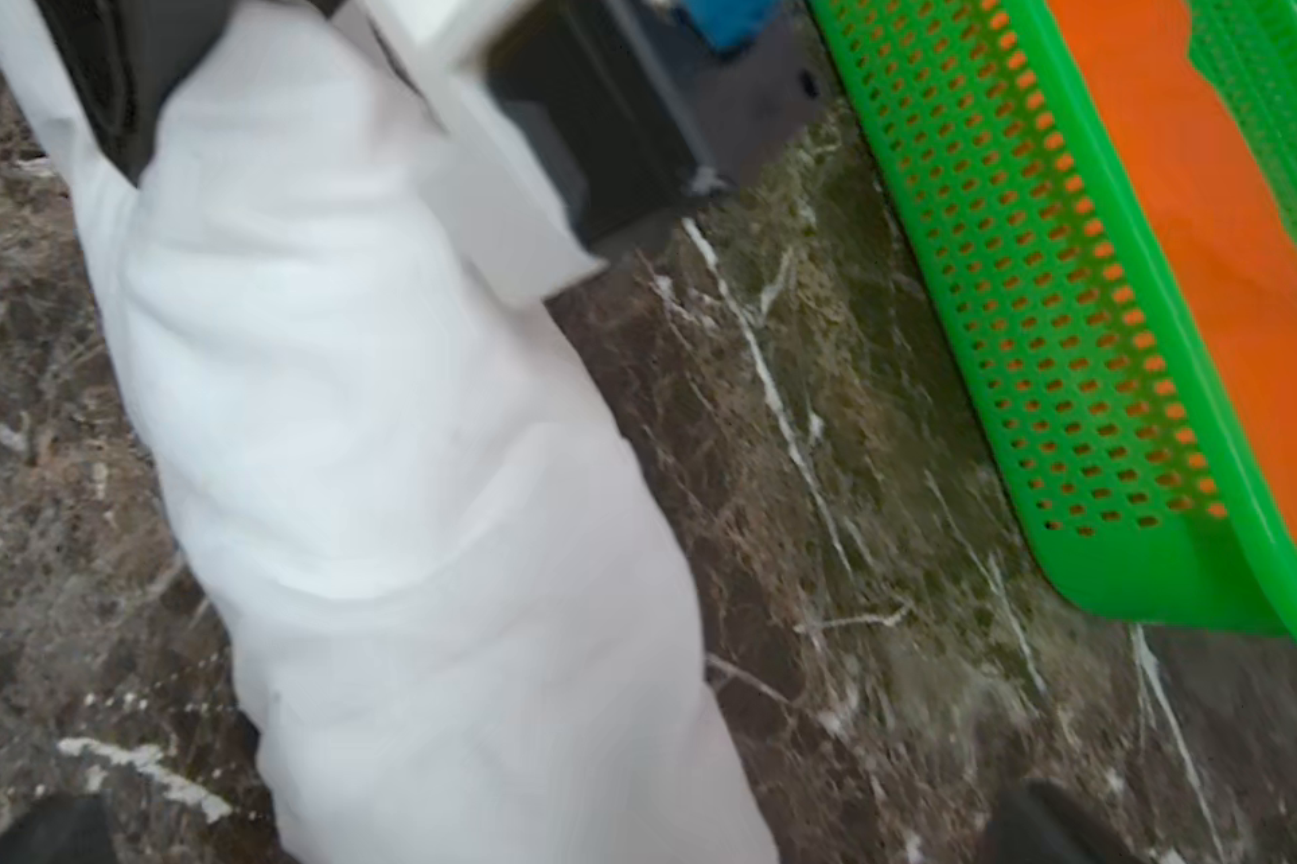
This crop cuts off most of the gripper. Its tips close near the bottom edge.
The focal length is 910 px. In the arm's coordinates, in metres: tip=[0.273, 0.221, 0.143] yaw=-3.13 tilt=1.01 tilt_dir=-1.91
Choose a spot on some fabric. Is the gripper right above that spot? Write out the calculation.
Fabric: pixel (425, 536)
Where the gripper would land: (300, 821)
Error right in the picture ≈ 0.009 m
Error up in the picture ≈ 0.045 m
Picture right, in the arm's axes = (cos(yaw), sin(yaw)) = (cos(-3.13), sin(-3.13)) = (-1.000, -0.012)
Picture up, in the arm's axes = (-sin(yaw), cos(yaw)) = (0.012, -1.000)
Move = error right × picture right + error up × picture up = 0.009 × (-1.000, -0.012) + 0.045 × (0.012, -1.000) = (-0.008, -0.045) m
Target = tip + move = (0.273, 0.221) + (-0.008, -0.045) = (0.265, 0.176) m
Length of the move = √((-0.008)² + (-0.045)²) = 0.046 m
Lined up (within 0.02 m)? 0.046 ≥ 0.02, so no
